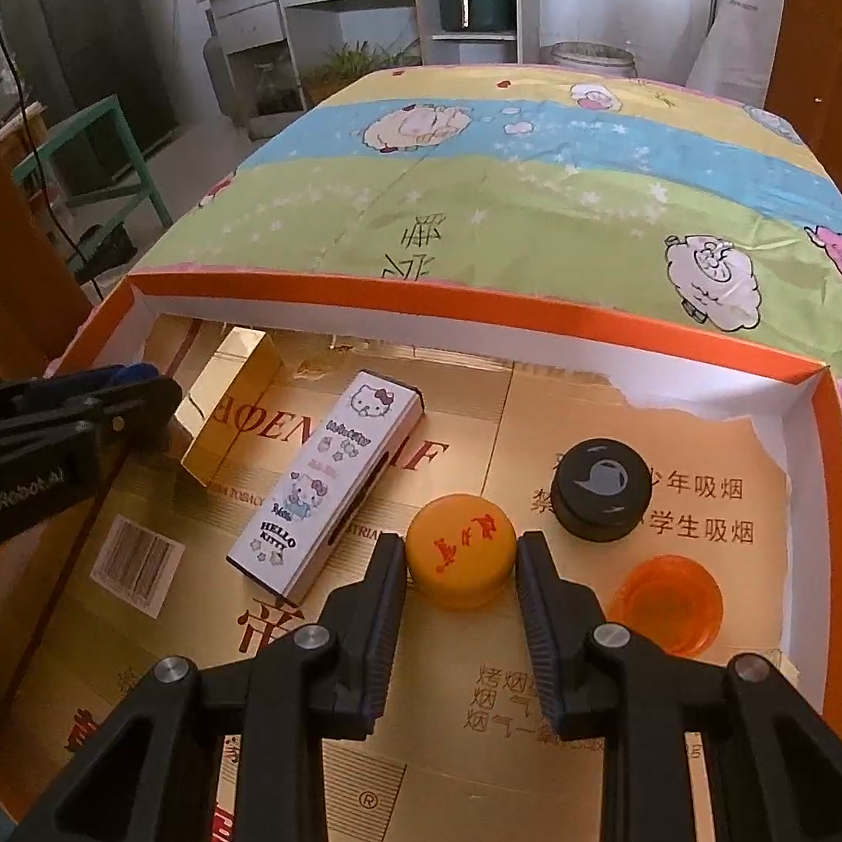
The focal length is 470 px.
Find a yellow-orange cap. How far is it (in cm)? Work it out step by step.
Location: (461, 549)
Edges: (460, 493), (460, 610)
Span in the image = 610 - 493 = 117 px
Real span ≈ 3.1 cm
Distance = focal length · real span / span in the image = 470 · 3.1 / 117 = 12.5 cm
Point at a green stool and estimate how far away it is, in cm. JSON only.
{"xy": [137, 159], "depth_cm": 104.6}
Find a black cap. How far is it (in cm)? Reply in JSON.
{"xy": [603, 490], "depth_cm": 12.8}
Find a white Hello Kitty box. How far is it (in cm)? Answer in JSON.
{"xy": [329, 492], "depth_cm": 13.3}
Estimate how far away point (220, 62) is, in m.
1.408
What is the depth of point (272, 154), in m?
0.317
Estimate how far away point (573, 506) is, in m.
0.128
